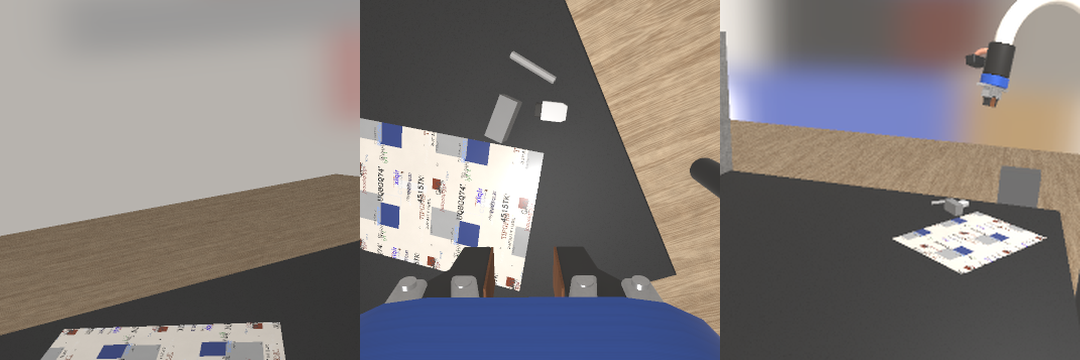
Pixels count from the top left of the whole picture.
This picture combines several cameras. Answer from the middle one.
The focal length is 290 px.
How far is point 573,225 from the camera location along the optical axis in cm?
39.4

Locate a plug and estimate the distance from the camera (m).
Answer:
(551, 111), 0.347 m

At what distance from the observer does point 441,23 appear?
1.139ft

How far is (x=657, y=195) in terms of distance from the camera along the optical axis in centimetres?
114.6

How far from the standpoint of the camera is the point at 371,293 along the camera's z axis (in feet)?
1.567

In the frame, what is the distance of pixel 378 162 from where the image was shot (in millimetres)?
409

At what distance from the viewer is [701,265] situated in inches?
47.20

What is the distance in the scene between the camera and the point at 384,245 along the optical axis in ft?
1.467

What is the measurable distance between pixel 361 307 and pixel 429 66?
41.8cm

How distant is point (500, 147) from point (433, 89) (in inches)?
4.54

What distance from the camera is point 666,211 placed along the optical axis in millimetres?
1159

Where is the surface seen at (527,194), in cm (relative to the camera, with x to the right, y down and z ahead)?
(-1.7, 1.9, 39.1)

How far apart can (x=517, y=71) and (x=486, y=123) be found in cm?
7.5

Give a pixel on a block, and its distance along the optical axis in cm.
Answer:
[502,118], 34.0 cm

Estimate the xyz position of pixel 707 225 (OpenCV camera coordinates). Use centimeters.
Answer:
(62.8, 17.0, 115.2)

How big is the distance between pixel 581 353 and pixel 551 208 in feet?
1.164
